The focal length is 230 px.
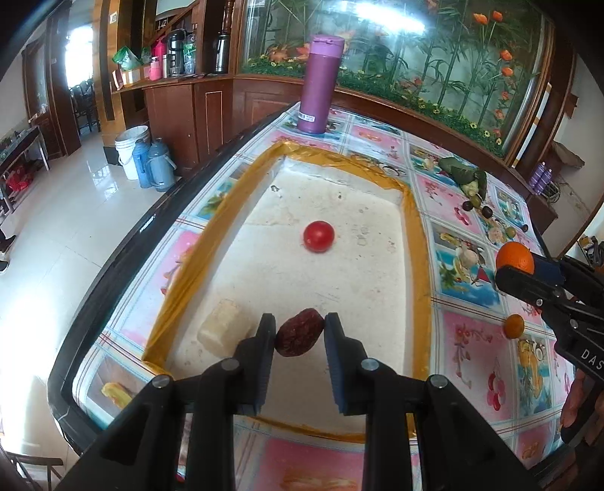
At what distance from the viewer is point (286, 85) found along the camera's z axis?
102.2cm

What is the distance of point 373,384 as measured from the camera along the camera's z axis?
0.223 ft

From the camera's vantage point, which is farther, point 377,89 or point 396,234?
point 377,89

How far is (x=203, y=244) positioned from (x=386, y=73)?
1.377 meters

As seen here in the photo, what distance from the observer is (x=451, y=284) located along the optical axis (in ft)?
0.773

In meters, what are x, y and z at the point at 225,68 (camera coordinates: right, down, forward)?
(-0.453, -1.184, 1.018)

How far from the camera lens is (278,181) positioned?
0.944 feet

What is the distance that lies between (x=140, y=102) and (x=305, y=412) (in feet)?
7.246

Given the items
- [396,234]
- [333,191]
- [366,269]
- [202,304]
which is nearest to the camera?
[202,304]

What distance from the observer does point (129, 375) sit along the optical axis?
0.127 meters

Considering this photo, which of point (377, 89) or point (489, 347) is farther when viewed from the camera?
point (377, 89)

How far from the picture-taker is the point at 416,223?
23.6 centimetres

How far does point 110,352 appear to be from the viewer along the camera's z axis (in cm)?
13.3

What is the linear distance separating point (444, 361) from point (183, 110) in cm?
158.7

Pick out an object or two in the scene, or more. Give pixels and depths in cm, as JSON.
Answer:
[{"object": "tray", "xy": [419, 264], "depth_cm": 20.5}, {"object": "dark red date", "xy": [298, 337], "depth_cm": 11.3}, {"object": "pale block", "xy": [223, 331], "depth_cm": 14.0}, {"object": "table", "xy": [464, 340], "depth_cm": 19.1}, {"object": "purple flask", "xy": [319, 83], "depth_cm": 34.7}, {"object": "tomato", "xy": [319, 236], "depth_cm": 21.7}]

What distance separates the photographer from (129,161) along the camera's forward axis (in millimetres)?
1264

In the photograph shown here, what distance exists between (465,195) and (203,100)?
4.558ft

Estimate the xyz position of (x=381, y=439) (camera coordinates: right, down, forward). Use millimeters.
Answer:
(22, 47, 45)
